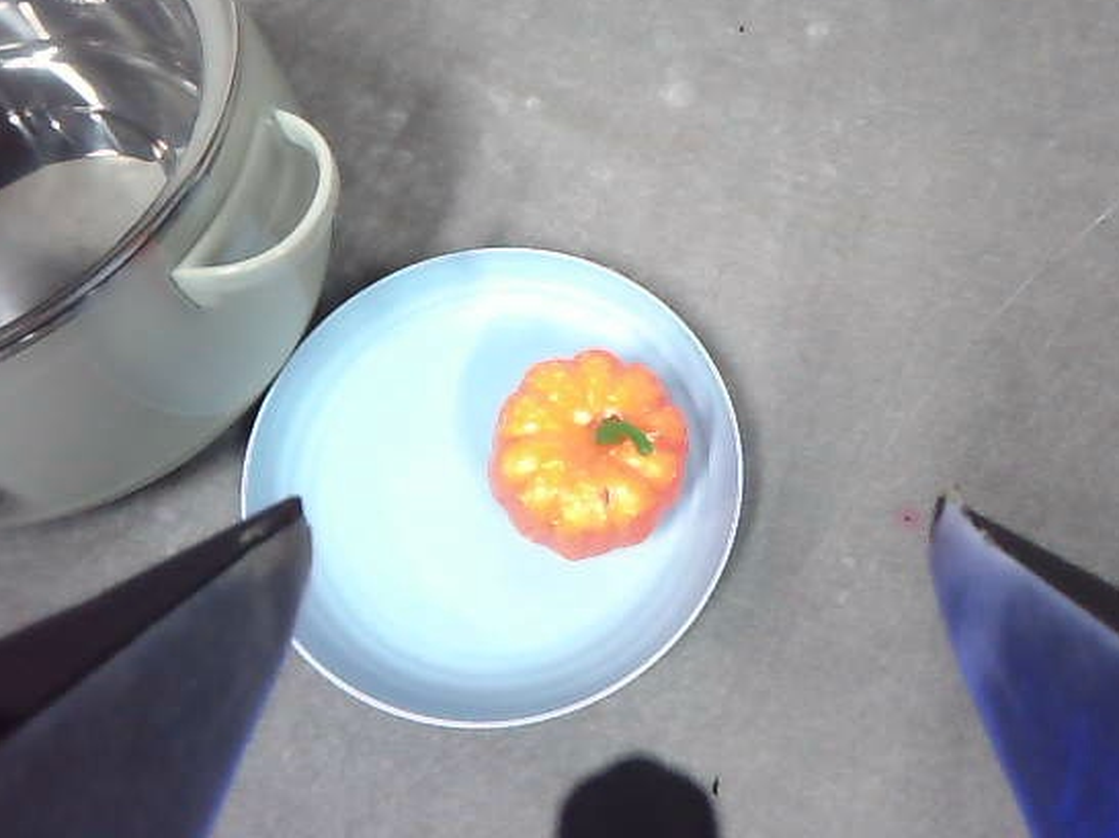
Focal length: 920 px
- the pumpkin seen at (x=589, y=453) real width: 7.5 centimeters
- closer to viewer the table seen at (x=935, y=162) vs the pumpkin seen at (x=589, y=453): The pumpkin
